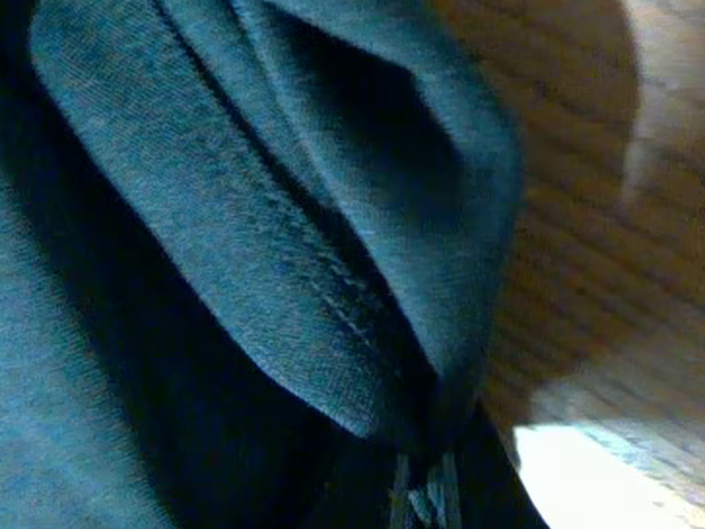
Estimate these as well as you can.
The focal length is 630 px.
Q1. Please estimate the fingertips' distance from the black garment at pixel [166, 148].
A1. 2 inches

